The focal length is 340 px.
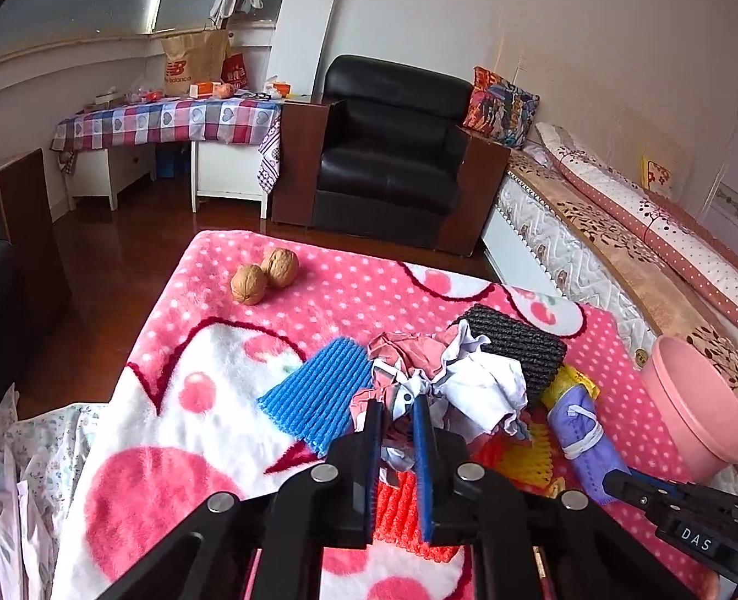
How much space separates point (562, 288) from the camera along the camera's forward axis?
849 mm

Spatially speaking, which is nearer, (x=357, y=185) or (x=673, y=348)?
(x=673, y=348)

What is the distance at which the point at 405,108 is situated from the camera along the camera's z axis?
1.525 metres

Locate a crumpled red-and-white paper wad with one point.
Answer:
(439, 371)

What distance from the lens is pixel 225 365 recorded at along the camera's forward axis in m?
0.227

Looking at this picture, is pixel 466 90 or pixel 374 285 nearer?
pixel 374 285

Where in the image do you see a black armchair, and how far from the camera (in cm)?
(389, 150), 138.7 cm

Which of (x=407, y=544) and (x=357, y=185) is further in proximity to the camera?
(x=357, y=185)

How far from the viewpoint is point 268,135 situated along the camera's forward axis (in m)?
1.163

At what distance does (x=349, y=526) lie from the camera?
0.202 ft

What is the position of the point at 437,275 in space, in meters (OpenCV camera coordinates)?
(0.074, -0.027, 0.359)

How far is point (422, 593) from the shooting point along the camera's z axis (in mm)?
129

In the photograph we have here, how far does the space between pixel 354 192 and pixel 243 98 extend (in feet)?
2.151

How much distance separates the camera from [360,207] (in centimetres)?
133.3

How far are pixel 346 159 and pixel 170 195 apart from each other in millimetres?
1013

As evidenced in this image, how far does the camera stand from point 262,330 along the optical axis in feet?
0.867

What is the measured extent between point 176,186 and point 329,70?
1.039 m

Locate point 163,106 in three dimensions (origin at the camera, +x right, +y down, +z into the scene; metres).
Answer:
(-0.890, -0.831, 1.071)

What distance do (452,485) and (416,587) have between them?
124 mm
